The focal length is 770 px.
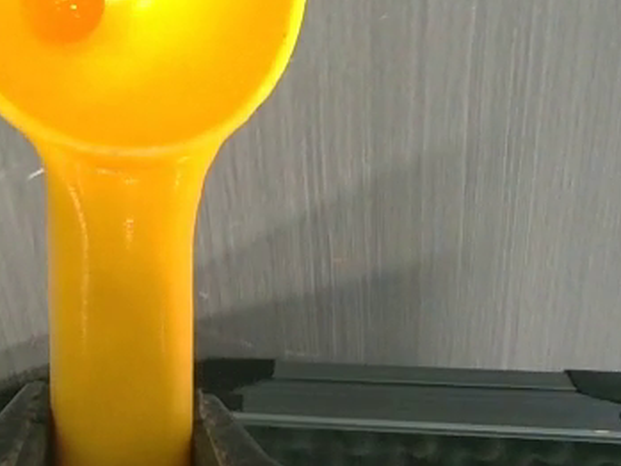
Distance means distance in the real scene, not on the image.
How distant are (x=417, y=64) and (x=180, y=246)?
312 mm

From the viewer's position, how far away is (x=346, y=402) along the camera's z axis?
11.88 inches

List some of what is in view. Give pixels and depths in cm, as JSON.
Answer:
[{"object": "orange plastic scoop", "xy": [114, 15], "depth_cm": 12.0}]

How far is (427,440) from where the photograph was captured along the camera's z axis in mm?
311

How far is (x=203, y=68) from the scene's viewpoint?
4.71 inches

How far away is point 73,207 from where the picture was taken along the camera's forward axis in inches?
4.26

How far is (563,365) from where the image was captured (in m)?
0.60

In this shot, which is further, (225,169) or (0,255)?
(225,169)

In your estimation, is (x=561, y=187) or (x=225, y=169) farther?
(x=561, y=187)

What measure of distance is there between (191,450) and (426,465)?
22.2 centimetres

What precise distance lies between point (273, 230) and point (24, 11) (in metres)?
0.27

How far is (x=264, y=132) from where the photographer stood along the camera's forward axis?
358 mm

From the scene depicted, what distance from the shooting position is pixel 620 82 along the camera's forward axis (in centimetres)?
52.3

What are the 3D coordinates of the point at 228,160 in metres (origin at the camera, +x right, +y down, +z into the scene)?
(-0.038, -0.032, 0.350)

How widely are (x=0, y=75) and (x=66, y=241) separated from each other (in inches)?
1.00

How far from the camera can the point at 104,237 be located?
0.358ft

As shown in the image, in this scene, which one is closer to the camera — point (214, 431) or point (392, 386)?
point (214, 431)

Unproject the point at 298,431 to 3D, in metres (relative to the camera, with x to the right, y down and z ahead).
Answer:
(-0.005, 0.078, 0.305)
